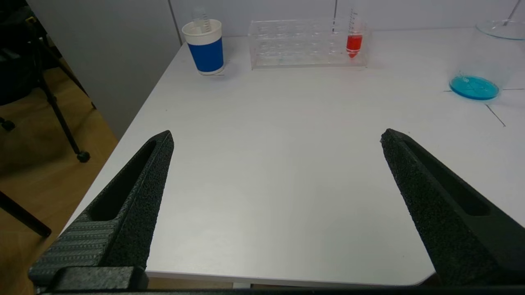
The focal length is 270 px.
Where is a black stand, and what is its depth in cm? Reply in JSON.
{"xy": [17, 213], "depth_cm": 113.6}
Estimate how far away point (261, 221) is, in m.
0.316
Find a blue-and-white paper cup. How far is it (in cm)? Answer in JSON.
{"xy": [205, 42], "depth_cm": 50.7}
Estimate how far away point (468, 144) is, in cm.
36.7
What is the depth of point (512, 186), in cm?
31.6
